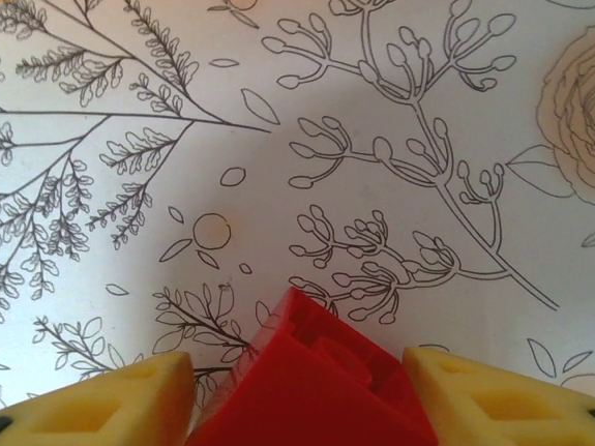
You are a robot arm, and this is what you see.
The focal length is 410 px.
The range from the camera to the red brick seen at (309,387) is 2.8 inches.
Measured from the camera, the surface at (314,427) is 2.8 inches away.
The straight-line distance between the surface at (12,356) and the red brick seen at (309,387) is 3.1 inches.
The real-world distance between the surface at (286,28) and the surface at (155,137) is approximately 1.6 inches.
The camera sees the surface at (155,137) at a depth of 3.7 inches.
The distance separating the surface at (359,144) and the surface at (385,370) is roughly 2.0 inches.
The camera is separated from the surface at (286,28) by 3.6 inches.
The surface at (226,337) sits 3.8 inches from the camera.
